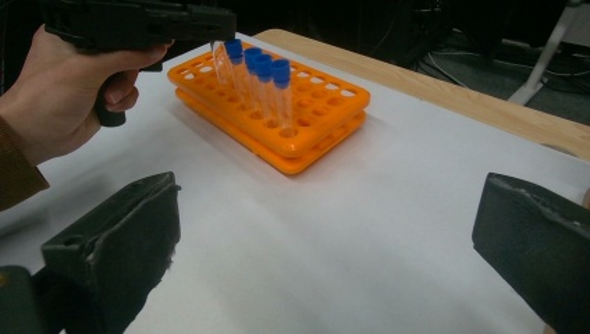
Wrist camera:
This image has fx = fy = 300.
### The spot at column 323, row 52 is how far from the camera (mm)? Number only.
555

### In this image, is the spot at column 149, row 77 over 800 mm away from the camera? (Y/N)
N.

### what is distance of the spot at column 205, row 267 to the camera
[mm] Number only.
243

### I'm trying to tell which is farther from the camera, the spot at column 109, row 220 or the spot at column 227, row 287.
spot at column 227, row 287

### What's the distance from my viewpoint to the spot at column 89, row 196 (mm)? Number only.
310

